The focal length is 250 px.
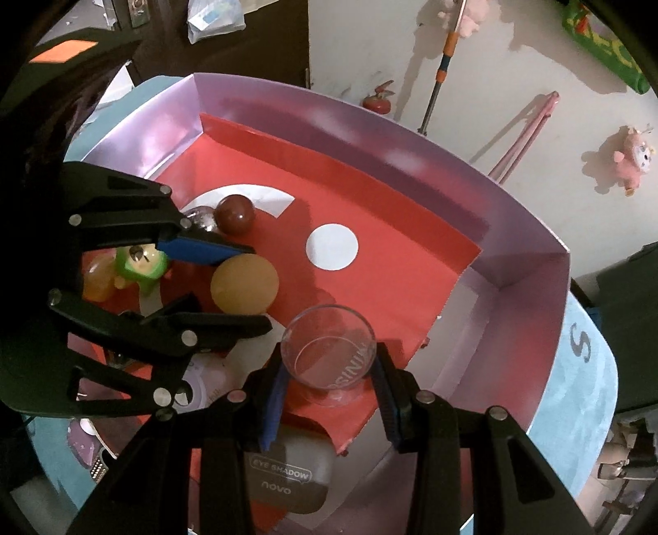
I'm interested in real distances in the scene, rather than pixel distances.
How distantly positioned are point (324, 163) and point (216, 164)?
101mm

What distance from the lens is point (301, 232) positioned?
0.522ft

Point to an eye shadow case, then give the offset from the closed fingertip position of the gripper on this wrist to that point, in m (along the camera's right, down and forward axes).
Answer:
(288, 478), offset (-0.021, 0.055, -0.035)

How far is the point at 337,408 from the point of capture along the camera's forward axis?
0.405 ft

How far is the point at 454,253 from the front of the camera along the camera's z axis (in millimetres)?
136

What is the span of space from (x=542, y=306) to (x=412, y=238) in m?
0.09

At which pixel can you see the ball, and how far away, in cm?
(245, 284), 12.8 cm

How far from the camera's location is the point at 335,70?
89.6 cm

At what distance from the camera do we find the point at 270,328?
127 mm

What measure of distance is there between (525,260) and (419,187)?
0.247 ft

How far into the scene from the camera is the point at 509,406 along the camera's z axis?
76 millimetres

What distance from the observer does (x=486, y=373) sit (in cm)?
10.9

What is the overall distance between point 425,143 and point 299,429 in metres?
0.15

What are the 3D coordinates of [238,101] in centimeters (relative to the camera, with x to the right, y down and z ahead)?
(-7.2, -14.5, 15.1)

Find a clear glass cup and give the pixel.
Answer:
(329, 349)

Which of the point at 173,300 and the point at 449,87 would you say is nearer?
the point at 173,300

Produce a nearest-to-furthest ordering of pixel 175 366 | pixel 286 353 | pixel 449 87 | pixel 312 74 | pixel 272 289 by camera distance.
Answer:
pixel 175 366 < pixel 286 353 < pixel 272 289 < pixel 449 87 < pixel 312 74

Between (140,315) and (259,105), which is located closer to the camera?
(140,315)

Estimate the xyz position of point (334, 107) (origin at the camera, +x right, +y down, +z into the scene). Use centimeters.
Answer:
(0.3, -10.1, 11.8)

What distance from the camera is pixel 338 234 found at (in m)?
0.16
